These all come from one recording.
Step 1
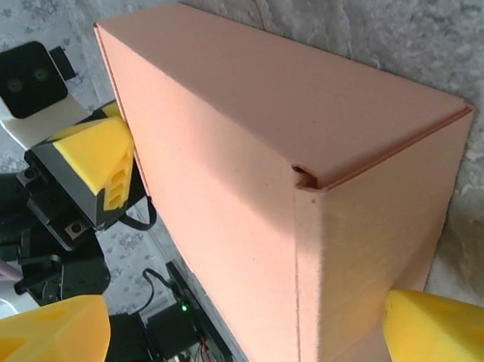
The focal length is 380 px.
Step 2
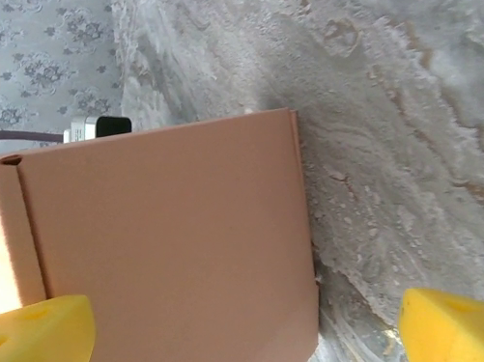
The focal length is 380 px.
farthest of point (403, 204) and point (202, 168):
point (403, 204)
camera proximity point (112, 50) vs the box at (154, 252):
box at (154, 252)
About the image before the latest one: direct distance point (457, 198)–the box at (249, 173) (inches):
1.9
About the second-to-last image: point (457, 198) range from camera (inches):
3.4
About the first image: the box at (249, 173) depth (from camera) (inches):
3.1
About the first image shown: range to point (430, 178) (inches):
3.0
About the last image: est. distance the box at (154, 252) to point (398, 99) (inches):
4.3
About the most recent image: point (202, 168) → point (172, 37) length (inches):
9.5
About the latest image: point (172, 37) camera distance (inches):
13.3
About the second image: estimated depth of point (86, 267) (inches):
3.9
